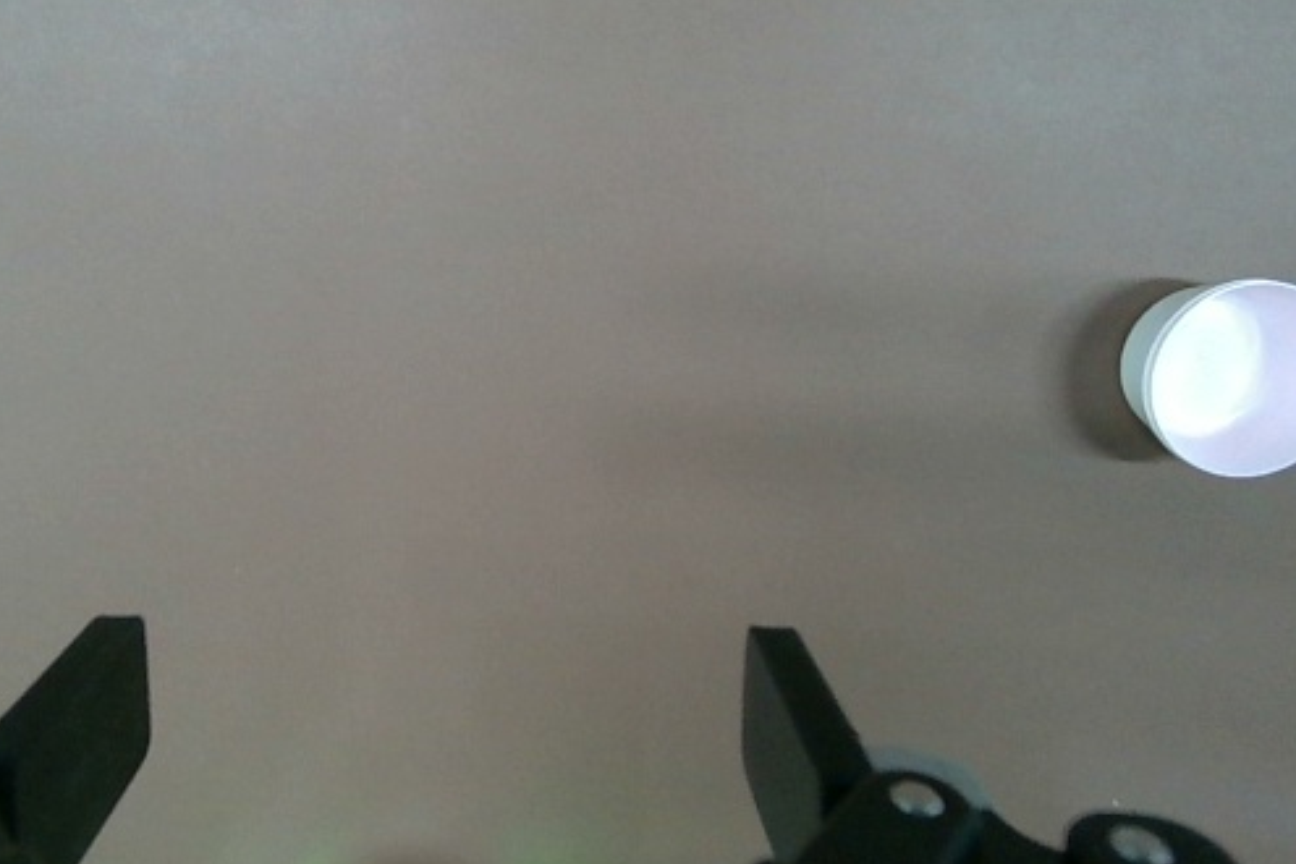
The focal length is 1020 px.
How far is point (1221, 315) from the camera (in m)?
0.611
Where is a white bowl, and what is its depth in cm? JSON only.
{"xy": [1231, 362], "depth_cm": 61.7}
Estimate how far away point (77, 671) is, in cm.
13.1
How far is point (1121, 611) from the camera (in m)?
0.667
